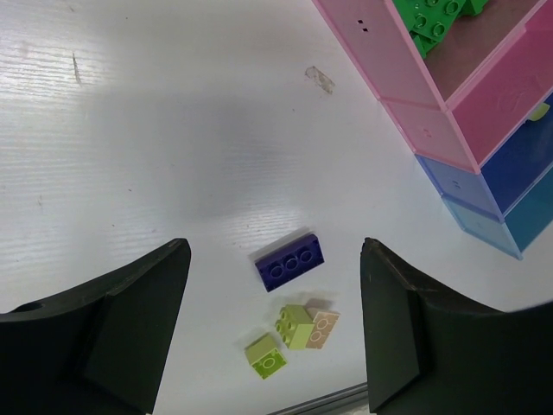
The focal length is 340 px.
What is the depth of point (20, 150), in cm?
21.4
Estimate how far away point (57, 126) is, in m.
0.216
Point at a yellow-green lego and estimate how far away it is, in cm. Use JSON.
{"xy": [295, 326], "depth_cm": 33.0}
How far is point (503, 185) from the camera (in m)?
0.337
